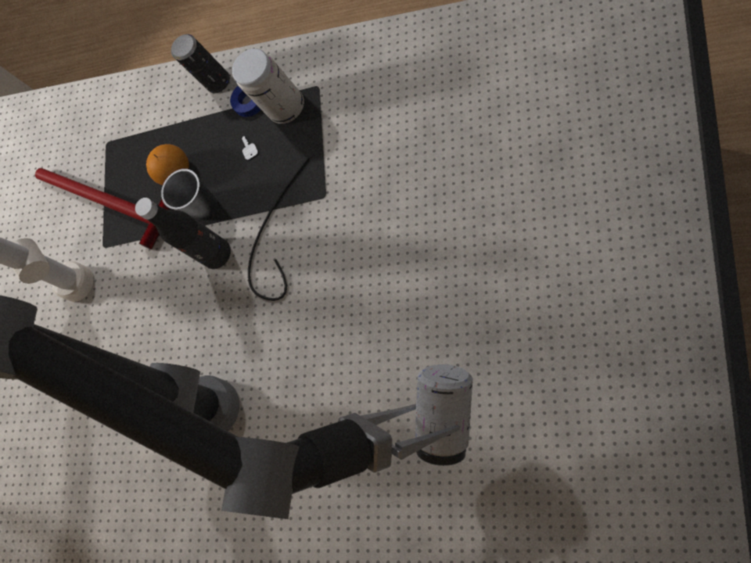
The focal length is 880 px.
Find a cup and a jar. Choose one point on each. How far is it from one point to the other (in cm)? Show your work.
Cup: at (185, 191), depth ≈ 161.5 cm
Jar: at (443, 412), depth ≈ 118.7 cm
Offset in the image plane ≈ 56.0 cm
Depth offset = 161.5 − 118.7 = 42.8 cm
Total distance = √(offset in the image plane² + depth offset²) = √(56.0² + 42.8²) = 70.5 cm
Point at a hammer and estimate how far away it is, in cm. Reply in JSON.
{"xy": [102, 200], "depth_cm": 169.2}
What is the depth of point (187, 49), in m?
1.587
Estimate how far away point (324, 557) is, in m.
1.360
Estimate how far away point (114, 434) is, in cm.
155.6
